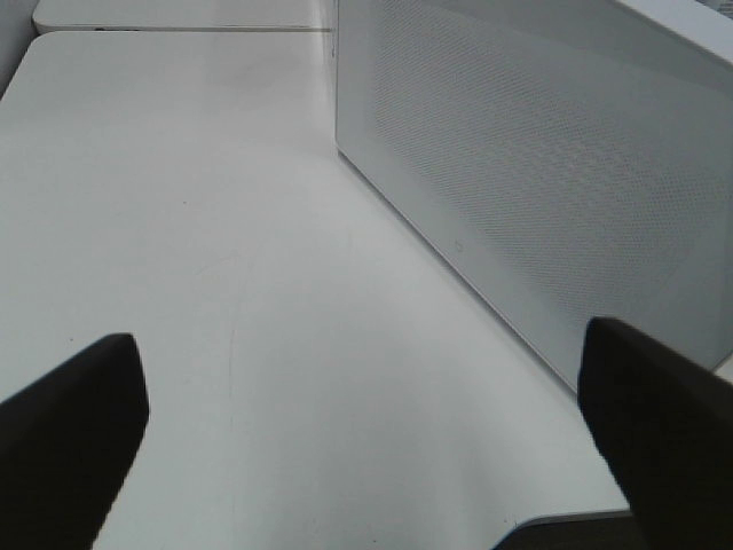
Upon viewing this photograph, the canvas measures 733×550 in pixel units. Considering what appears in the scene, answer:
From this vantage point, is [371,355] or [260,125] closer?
[371,355]

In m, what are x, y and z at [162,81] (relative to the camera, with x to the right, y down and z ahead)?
(-0.218, -0.181, 0.612)

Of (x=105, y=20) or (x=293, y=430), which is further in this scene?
(x=105, y=20)

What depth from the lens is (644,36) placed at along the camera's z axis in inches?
9.73

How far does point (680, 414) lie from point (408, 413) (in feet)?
0.984

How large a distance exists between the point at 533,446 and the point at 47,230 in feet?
1.337

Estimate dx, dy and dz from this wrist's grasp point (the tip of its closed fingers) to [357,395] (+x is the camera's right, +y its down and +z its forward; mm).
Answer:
(-4, 68, 264)

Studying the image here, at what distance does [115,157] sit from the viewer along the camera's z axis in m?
0.529

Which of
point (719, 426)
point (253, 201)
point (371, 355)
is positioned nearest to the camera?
point (719, 426)

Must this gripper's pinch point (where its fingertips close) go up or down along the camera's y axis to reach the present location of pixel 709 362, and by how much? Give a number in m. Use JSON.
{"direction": "down", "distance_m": 0.025}

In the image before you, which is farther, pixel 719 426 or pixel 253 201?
pixel 253 201

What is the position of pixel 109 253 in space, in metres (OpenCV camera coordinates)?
(-0.204, 0.003, 0.454)

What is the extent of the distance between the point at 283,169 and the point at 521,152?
258 mm

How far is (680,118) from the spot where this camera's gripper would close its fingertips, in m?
0.207

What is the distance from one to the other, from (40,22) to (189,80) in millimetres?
215

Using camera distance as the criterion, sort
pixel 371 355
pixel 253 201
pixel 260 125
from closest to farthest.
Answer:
1. pixel 371 355
2. pixel 253 201
3. pixel 260 125

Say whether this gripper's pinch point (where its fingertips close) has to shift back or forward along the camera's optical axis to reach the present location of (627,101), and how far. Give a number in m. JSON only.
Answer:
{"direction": "forward", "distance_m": 0.146}

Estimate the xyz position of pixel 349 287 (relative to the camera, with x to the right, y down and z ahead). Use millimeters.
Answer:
(-12, 29, 445)

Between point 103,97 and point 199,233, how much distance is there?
225 mm

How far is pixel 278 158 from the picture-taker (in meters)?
0.541

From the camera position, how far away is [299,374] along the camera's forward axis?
0.394 meters

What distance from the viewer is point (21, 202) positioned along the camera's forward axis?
0.487 m

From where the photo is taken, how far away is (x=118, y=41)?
0.658 metres

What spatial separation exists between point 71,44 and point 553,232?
1.927 feet

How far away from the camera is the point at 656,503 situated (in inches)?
3.90

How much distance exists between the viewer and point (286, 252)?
0.464 m

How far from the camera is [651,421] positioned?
0.325ft
